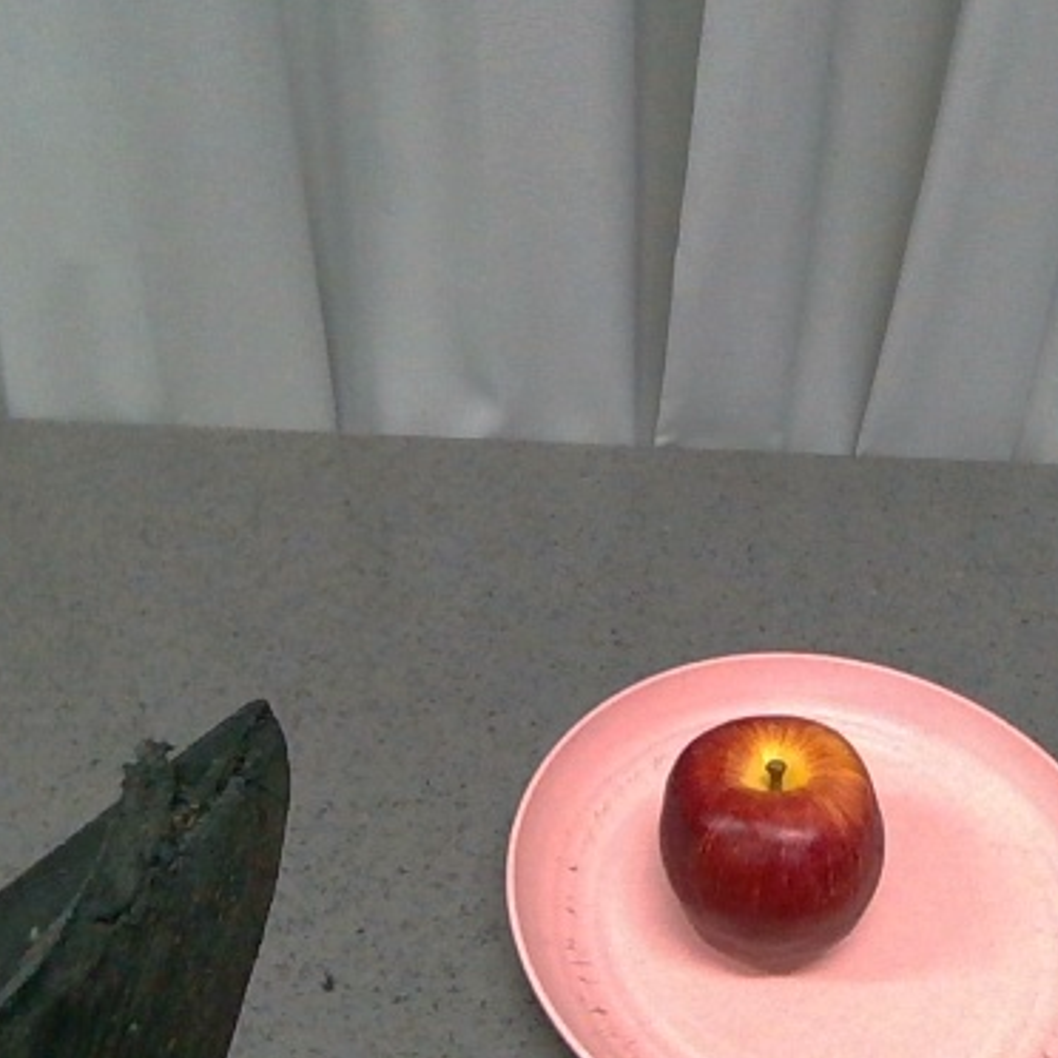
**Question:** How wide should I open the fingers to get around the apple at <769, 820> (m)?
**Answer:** about 0.073 m

